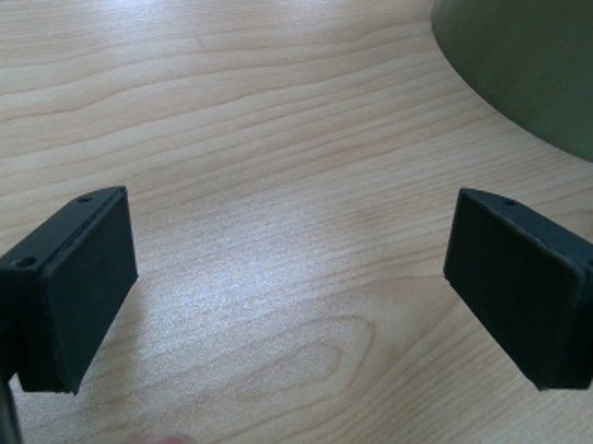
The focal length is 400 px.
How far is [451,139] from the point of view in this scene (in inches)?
6.87

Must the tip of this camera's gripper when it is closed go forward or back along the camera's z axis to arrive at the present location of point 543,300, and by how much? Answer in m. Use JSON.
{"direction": "back", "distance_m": 0.032}

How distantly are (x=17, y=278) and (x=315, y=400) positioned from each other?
7.6cm

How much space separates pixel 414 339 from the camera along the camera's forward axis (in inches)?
4.76

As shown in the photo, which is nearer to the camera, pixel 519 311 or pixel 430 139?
pixel 519 311

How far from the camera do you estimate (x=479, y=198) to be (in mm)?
95

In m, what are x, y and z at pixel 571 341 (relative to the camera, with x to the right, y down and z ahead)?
(0.047, 0.021, 0.072)

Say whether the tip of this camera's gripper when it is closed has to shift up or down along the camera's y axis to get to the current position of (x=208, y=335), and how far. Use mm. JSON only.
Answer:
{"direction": "down", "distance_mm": 35}

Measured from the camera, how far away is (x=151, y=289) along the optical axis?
0.361 ft

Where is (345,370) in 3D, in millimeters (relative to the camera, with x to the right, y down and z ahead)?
(13, 41, 111)

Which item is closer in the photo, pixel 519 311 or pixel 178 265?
pixel 519 311

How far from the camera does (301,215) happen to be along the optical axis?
0.135m

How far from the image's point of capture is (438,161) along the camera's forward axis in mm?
165

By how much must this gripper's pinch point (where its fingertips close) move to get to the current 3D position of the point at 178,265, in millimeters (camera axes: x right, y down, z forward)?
(-32, 17, 8)

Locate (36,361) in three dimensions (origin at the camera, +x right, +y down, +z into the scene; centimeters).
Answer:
(-4.4, 2.4, 6.5)

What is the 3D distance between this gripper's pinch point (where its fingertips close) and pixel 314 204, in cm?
3.2

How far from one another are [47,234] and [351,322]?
83 mm

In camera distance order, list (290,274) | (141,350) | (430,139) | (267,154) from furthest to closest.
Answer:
(430,139)
(267,154)
(290,274)
(141,350)

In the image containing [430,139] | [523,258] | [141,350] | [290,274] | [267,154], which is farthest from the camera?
[430,139]

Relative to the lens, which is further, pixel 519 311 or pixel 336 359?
pixel 336 359

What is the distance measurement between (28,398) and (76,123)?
89mm

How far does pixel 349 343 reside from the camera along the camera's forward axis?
11.5 centimetres

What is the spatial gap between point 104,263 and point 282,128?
0.093 m

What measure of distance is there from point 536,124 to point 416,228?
9.0 cm

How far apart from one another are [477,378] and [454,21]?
16.7cm

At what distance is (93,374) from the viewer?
0.095m

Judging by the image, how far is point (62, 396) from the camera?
3.59 inches
